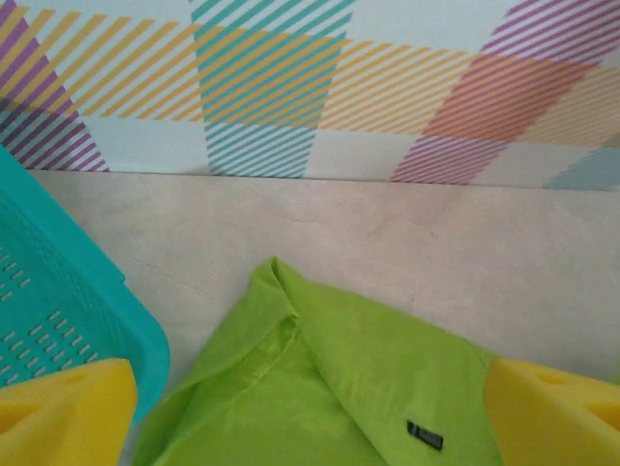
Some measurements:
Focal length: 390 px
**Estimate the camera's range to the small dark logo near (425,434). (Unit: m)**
I'd estimate 0.296 m.

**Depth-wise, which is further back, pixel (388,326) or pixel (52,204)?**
pixel (388,326)

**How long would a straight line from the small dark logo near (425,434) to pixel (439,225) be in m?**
It's about 0.189 m.

